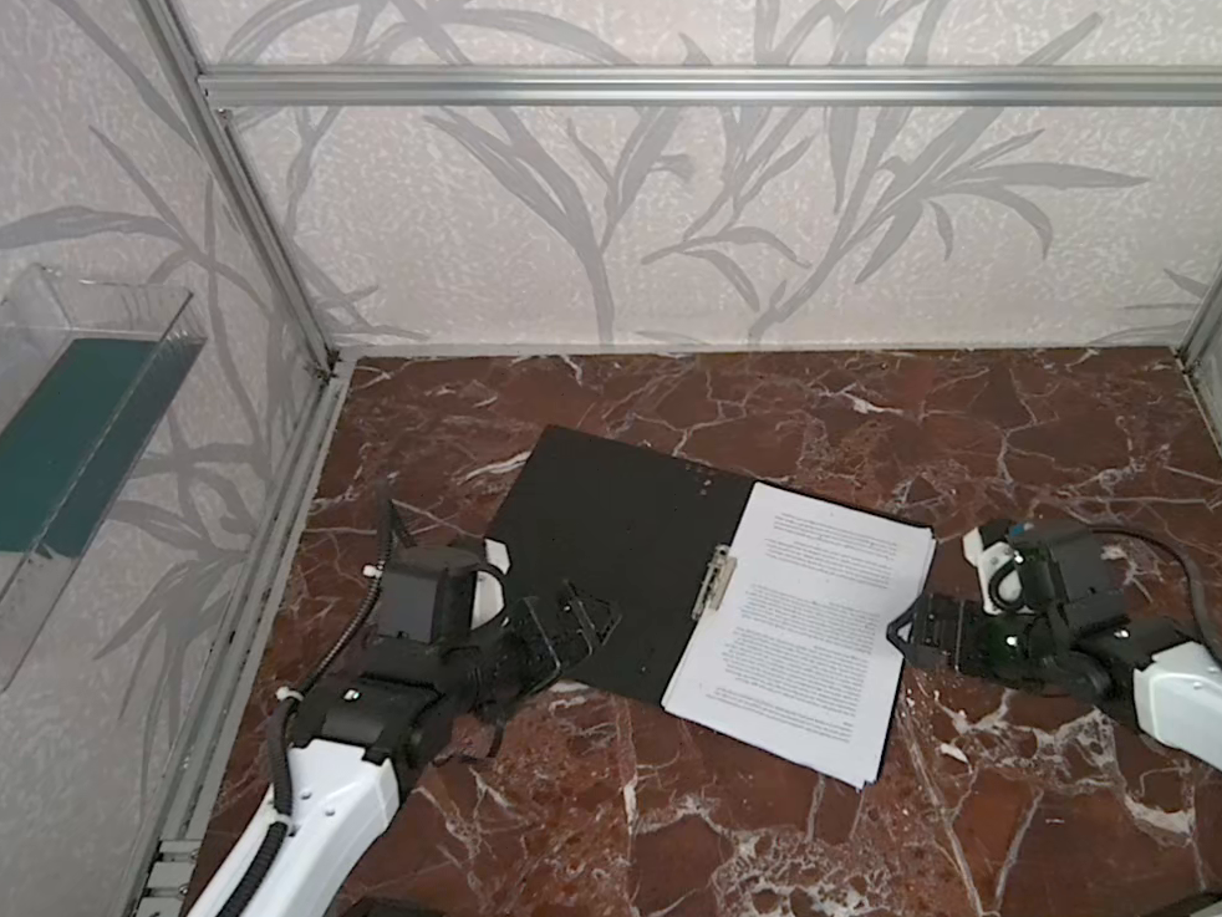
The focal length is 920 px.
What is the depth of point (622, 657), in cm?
95.3
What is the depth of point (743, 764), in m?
0.890
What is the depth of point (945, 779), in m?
0.881
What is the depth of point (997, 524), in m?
0.839
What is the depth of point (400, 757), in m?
0.564
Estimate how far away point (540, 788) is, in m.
0.872
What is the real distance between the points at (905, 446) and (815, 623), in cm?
27.9
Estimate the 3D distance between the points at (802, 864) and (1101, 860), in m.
0.273
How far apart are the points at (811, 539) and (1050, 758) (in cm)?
33.0
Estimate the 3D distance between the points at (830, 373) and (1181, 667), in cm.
67.2
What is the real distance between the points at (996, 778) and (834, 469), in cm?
39.1
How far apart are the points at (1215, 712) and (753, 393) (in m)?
0.720
